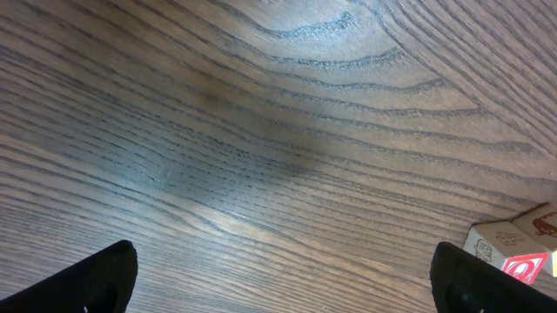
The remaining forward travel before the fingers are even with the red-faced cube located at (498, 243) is 69 mm.
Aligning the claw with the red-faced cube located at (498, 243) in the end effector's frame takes 144 mm right and 59 mm down.
